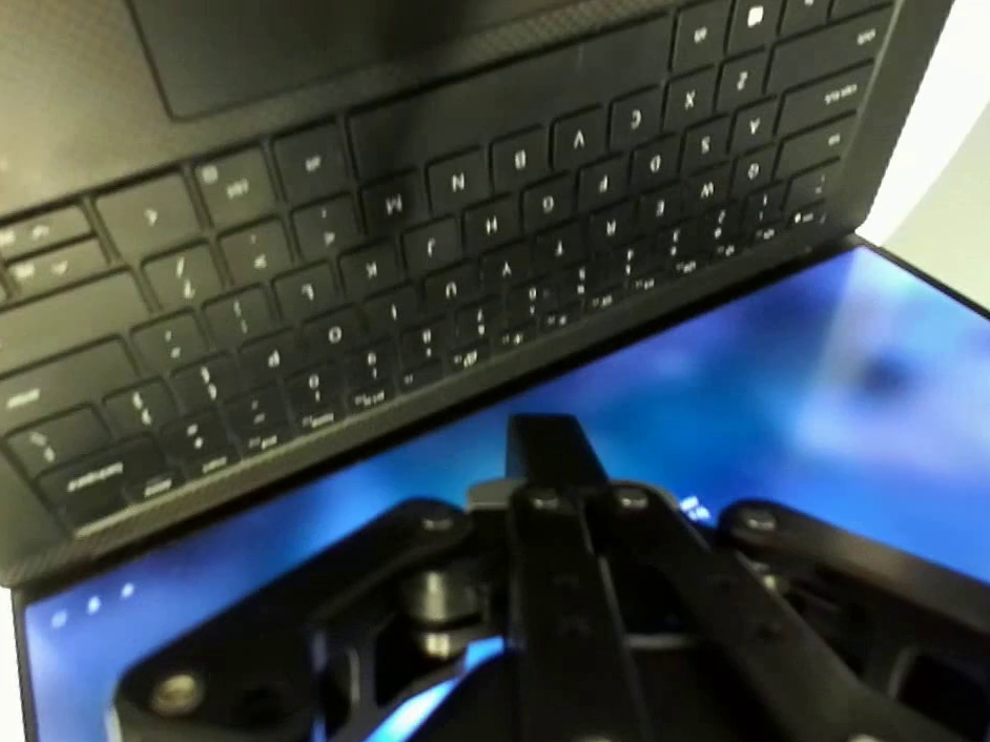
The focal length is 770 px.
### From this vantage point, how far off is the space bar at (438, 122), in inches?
7.6 in, roughly.

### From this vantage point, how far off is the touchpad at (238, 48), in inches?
6.3 in, roughly.

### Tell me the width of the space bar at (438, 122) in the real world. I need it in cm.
About 1.7 cm across.

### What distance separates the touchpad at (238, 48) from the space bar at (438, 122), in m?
Roughly 0.054 m in a straight line.

